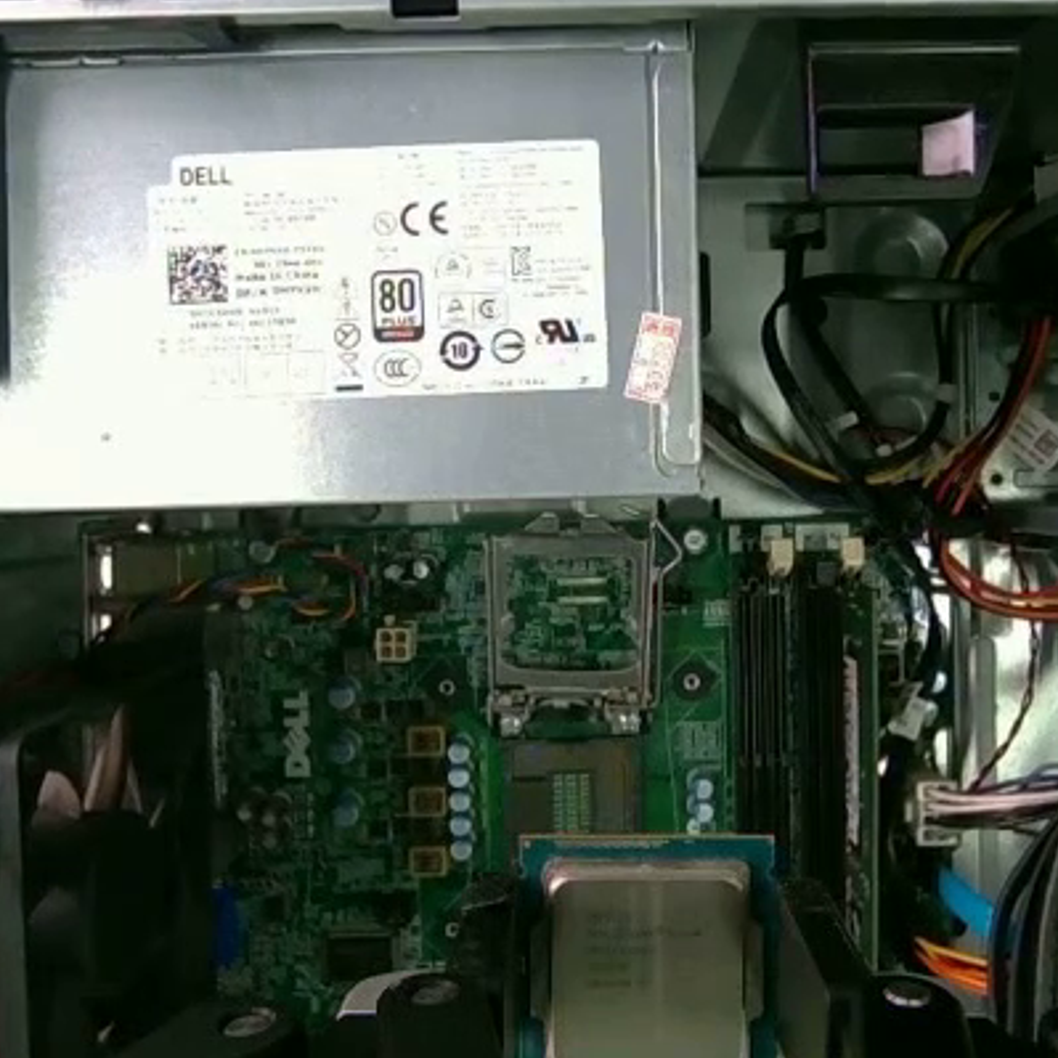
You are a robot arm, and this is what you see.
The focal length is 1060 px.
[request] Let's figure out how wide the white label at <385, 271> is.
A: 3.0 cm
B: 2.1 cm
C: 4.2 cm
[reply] C
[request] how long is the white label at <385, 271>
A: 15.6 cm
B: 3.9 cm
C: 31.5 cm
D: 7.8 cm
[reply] D
